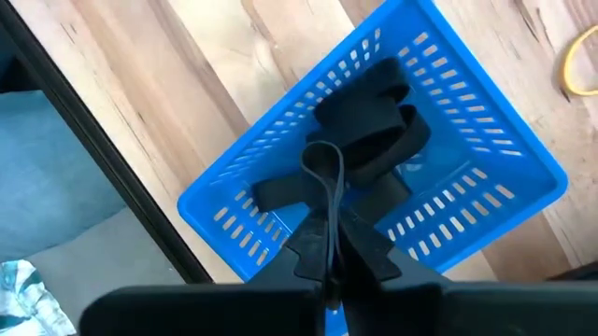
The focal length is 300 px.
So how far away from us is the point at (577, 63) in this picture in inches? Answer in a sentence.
The point at (577, 63) sits about 6.6 inches away.
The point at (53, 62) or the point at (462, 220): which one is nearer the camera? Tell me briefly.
Going with the point at (462, 220).
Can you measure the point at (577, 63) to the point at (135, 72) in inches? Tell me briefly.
Close to 10.5 inches.
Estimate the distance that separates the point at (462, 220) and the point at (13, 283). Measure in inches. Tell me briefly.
Just about 67.8 inches.
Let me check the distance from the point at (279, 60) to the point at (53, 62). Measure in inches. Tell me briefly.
6.3 inches
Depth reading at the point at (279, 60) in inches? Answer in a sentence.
The camera is 7.4 inches from the point at (279, 60).
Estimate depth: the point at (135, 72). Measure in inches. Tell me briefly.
Roughly 7.9 inches.
